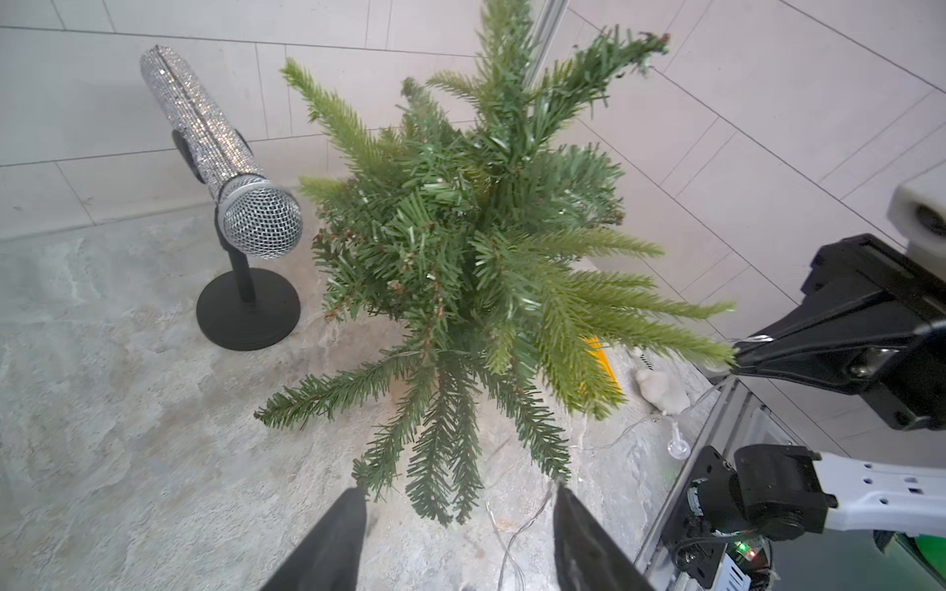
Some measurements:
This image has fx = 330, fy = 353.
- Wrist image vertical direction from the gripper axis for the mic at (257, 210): up
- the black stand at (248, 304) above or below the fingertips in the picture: above
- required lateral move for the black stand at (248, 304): left
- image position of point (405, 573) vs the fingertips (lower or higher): lower
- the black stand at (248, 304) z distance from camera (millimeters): 411
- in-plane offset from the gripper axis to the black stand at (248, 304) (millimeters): 264 left, 93 down
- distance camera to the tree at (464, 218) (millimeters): 209
